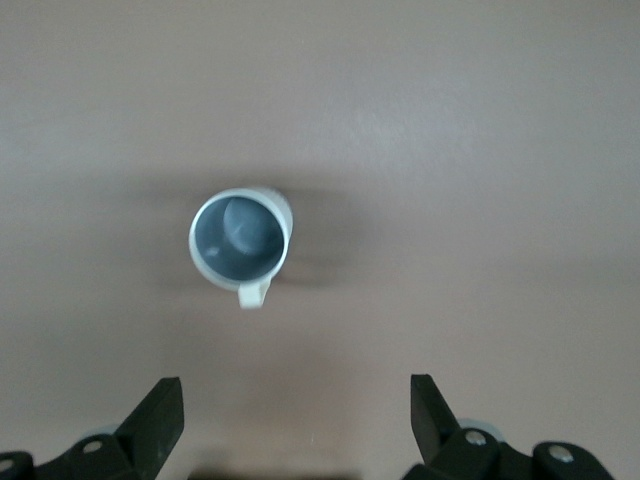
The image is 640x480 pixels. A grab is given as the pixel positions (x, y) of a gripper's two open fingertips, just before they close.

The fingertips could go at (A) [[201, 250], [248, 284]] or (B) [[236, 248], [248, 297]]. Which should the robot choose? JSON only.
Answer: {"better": "B", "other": "finger_hits_object"}

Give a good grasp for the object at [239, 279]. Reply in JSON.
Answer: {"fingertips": [[263, 254], [285, 277]]}

